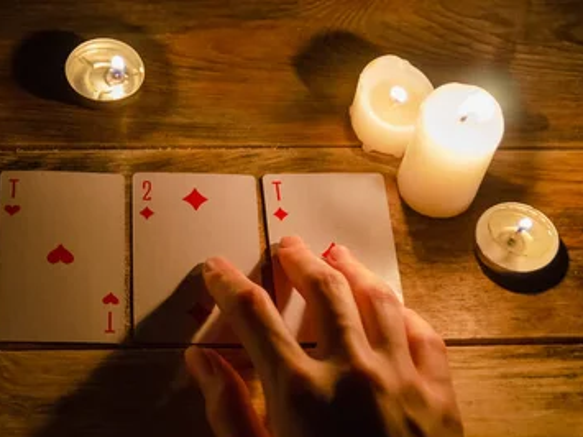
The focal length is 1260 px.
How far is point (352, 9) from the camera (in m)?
0.68
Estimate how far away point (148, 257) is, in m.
0.61
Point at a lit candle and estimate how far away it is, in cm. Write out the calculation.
Pixel: (450, 150)
Edge pixels: (424, 214), (475, 86)
Apparent size = √((475 − 424)² + (214 − 86)²) = 138 px
Actual size ≈ 6.5 cm
Distance = focal length × actual size ÷ apparent size = 1260 × 6.5 ÷ 138 = 59.3 cm
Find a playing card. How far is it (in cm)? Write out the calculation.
Pixel: (61, 258)
Edge pixels: (59, 340), (63, 173)
Apparent size = √((63 − 59)² + (340 − 173)²) = 167 px
Actual size ≈ 8.1 cm
Distance = focal length × actual size ÷ apparent size = 1260 × 8.1 ÷ 167 = 61.1 cm
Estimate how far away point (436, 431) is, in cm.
52.8
